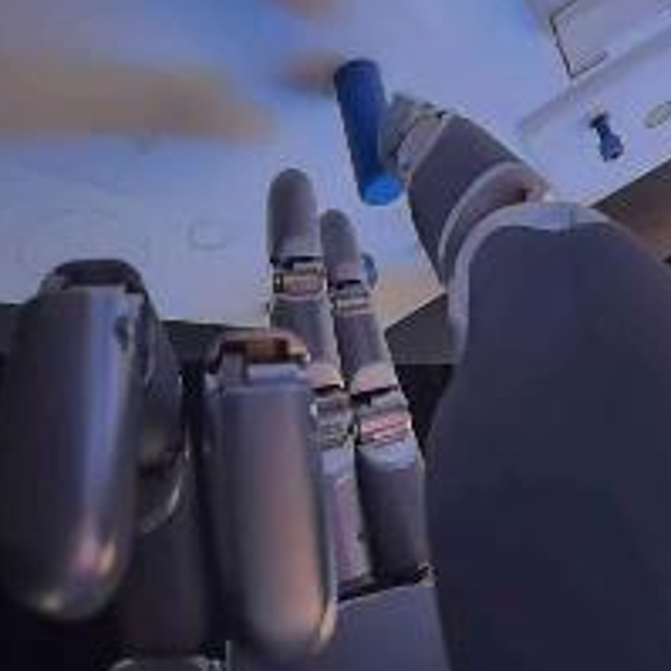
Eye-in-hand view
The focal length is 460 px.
Prompt: How much extra distance from the camera does pixel (305, 85) have compared with pixel (359, 1), in cm?
Response: 2.7 cm

Prompt: From the camera, how far is pixel (399, 288), in cm?
Response: 36.7 cm

Prompt: Estimate the true distance between pixel (153, 75) and pixel (48, 214). (in cm)
Response: 7.8 cm

Prompt: Estimate depth: pixel (119, 102). (in cm)
Response: 14.3 cm

Prompt: From where this photo was taken, how far away is pixel (153, 75), in cm?
Response: 13.8 cm

Prompt: Please tell me the depth of pixel (247, 146) as seen from the camera. (in cm)
Response: 18.1 cm

Prompt: depth from camera for pixel (48, 214)
(in cm)
Response: 17.7 cm

